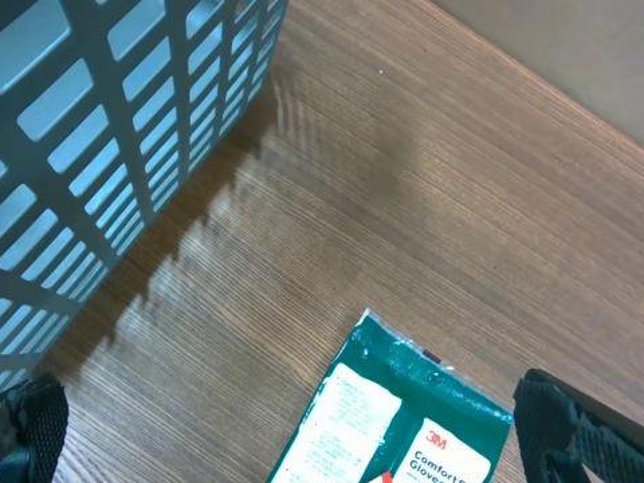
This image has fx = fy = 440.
what is distance of the spot at column 588, row 333 to the camera
Report lengths in cm.
Answer:
Along the camera's viewing axis, the spot at column 588, row 333 is 37.1 cm out.
What is the distance between the camera and the spot at column 535, row 126, in cm?
Answer:
From the lens, the spot at column 535, row 126 is about 43.0 cm away.
I wonder if the spot at column 145, row 215 is further away from the camera than the spot at column 338, row 23. Reply YES or NO.
Answer:
NO
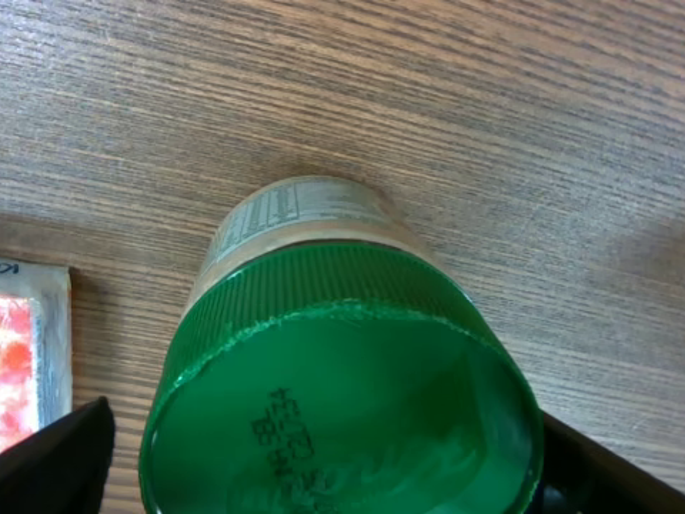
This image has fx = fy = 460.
what is distance of the spot at column 581, row 464 to the camera
Report lengths in cm.
Answer:
Along the camera's viewing axis, the spot at column 581, row 464 is 7.3 cm out.
What is the distance between the camera and the spot at column 116, row 159, in cm?
Answer:
From the lens, the spot at column 116, row 159 is about 13.1 cm away.
I wonder if the spot at column 33, row 186 is further away from the camera than the spot at column 594, row 351. Reply YES or NO.
Answer:
NO
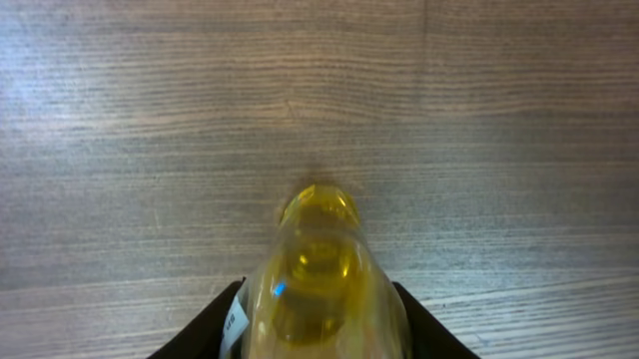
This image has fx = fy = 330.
what is distance of the spot at column 510, row 207 to the camera
Report lengths in cm.
Answer:
Along the camera's viewing axis, the spot at column 510, row 207 is 20.7 cm out.
What is the distance between the camera and the spot at column 539, row 298, in cm?
Answer:
From the lens, the spot at column 539, row 298 is about 22.5 cm away.
I wonder if the spot at column 54, row 268 is further away from the camera than the spot at column 491, row 255. Reply YES or NO.
Answer:
NO
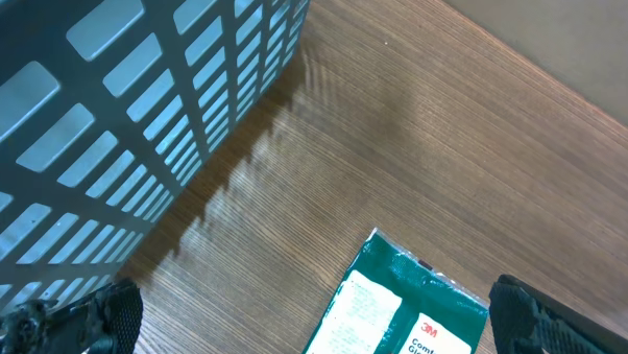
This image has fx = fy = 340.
what is distance of the spot at column 189, row 207 to the camera
Report lengths in cm.
Answer:
Along the camera's viewing axis, the spot at column 189, row 207 is 32.4 cm out.
What is the distance between the camera and the spot at column 226, row 42, in cm?
Answer:
From the lens, the spot at column 226, row 42 is about 18.8 cm away.
I wonder if the spot at column 488, row 337 is further away from the camera than the spot at column 183, row 93. Reply YES or NO.
Answer:
YES
